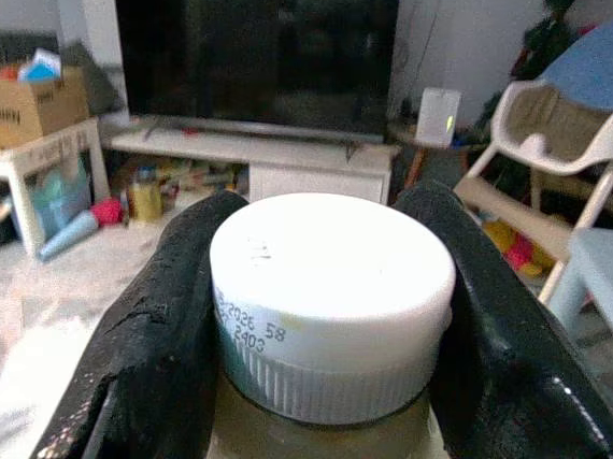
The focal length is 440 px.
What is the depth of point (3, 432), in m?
0.924
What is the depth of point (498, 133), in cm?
120.2
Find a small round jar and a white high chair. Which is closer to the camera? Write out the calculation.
Small round jar: pixel (332, 303), depth ≈ 5.6 cm
White high chair: pixel (559, 154), depth ≈ 108.0 cm
Depths: 5.6 < 108.0
Answer: small round jar
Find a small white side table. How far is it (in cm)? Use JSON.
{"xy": [15, 174], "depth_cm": 136.3}
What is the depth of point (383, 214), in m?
0.074
